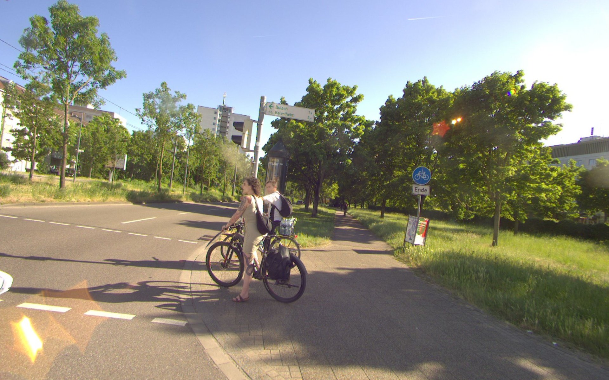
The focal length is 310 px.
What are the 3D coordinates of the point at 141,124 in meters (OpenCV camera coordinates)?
(-11.52, -4.97, 21.92)

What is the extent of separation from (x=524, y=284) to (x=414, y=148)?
945 inches

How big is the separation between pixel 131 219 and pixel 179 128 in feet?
43.2

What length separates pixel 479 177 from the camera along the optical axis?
714 inches

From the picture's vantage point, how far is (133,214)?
1373 cm

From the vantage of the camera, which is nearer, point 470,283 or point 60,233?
point 470,283

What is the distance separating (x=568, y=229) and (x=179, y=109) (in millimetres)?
40073

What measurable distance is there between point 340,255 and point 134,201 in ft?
48.5

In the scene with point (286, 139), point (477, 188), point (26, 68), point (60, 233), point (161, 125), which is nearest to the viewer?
point (60, 233)

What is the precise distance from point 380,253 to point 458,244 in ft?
14.8

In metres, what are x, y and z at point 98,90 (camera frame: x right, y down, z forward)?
(-10.51, -5.29, 15.87)

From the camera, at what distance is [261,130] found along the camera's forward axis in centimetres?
630

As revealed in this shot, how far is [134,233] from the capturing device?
9.06m

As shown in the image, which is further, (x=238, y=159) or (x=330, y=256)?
(x=238, y=159)

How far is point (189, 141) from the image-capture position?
24929 millimetres

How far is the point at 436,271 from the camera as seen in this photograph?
25.1 feet

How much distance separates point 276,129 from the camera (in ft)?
79.5

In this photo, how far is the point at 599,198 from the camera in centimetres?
3258

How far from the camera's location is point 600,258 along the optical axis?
16.5m

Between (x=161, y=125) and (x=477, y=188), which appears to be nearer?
(x=477, y=188)

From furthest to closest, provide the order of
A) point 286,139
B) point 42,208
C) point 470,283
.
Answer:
point 286,139 → point 42,208 → point 470,283

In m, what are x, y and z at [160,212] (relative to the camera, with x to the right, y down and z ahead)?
(-7.65, 0.70, 16.52)

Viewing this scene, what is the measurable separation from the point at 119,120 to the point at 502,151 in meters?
80.4
